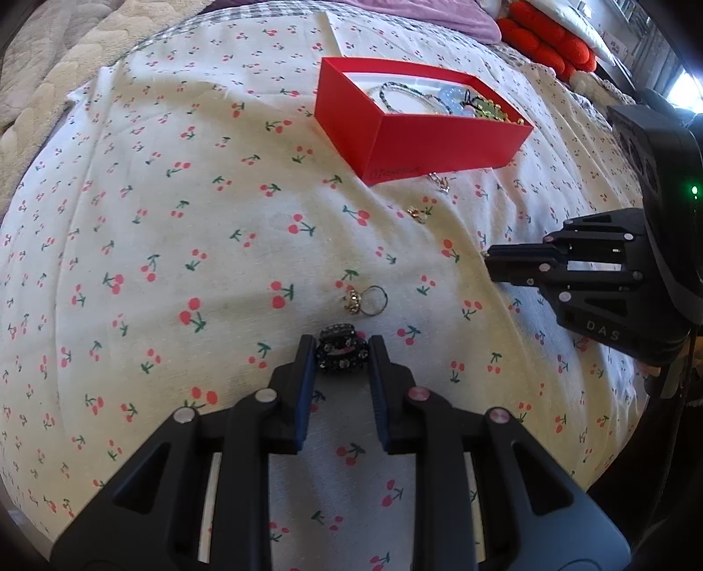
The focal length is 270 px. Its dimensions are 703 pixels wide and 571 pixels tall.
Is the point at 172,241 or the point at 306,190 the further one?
the point at 306,190

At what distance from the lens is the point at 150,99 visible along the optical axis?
0.596 feet

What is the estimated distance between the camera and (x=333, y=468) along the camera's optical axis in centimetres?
10.1

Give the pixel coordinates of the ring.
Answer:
(374, 301)

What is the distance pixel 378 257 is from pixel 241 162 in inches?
4.31

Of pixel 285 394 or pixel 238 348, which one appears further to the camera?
pixel 238 348

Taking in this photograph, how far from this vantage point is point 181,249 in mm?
134

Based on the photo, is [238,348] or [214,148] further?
[214,148]

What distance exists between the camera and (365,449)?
106 mm

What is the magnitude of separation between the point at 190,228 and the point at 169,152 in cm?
8.0

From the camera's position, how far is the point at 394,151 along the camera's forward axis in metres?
0.152

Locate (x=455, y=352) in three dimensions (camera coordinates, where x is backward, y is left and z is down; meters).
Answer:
(-0.135, -0.063, 0.041)

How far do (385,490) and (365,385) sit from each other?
2.22 inches

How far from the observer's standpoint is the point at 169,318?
11.8cm

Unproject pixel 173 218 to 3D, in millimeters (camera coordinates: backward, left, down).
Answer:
(-141, 102, -36)

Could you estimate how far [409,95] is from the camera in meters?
0.178

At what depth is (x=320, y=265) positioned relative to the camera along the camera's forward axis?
0.143 m

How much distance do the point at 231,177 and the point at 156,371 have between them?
4.86 inches
